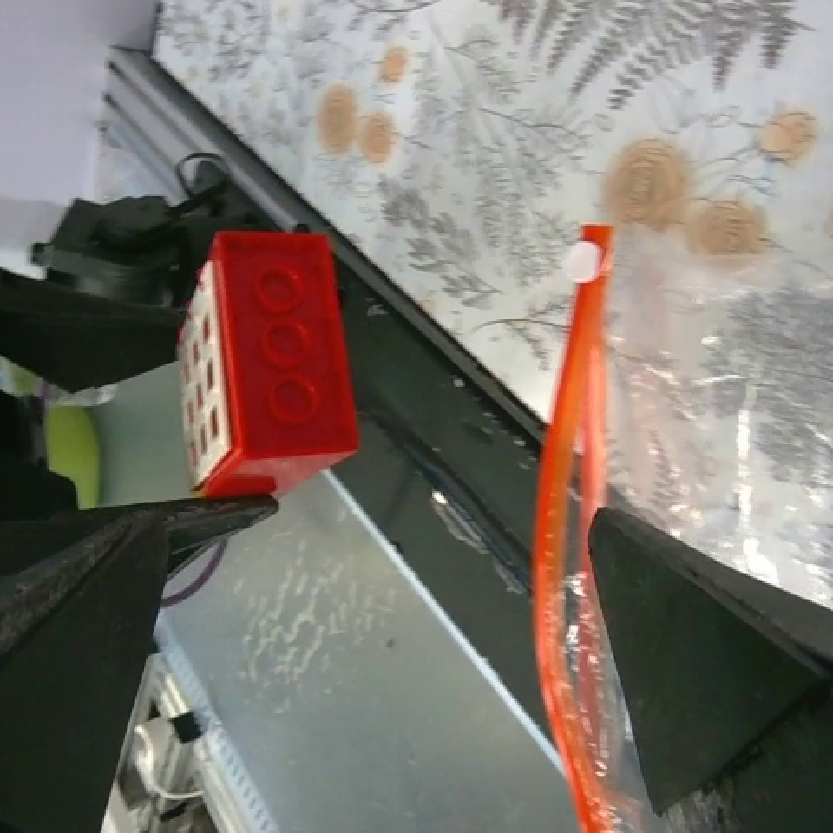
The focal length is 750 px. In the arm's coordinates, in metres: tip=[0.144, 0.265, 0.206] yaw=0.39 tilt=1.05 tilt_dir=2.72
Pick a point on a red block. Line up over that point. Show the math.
Red block: at (264, 360)
Spot straight below the gripper: (805, 403)
Offset right in the picture ≈ -0.063 m
Offset up in the picture ≈ 0.025 m
Picture right, in the arm's axes = (cos(yaw), sin(yaw)) = (cos(0.39), sin(0.39)) = (0.925, 0.380)
Picture up, in the arm's axes = (-sin(yaw), cos(yaw)) = (-0.380, 0.925)
Move = offset right * picture right + offset up * picture up = -0.063 * (0.925, 0.380) + 0.025 * (-0.380, 0.925) = (-0.068, -0.001) m
New position = tip + move = (0.144, 0.265) + (-0.068, -0.001) = (0.076, 0.264) m
Length of the move = sqrt((-0.068)^2 + (-0.001)^2) = 0.068 m
Lined up already (within 0.02 m)? 0.068 >= 0.02, so no
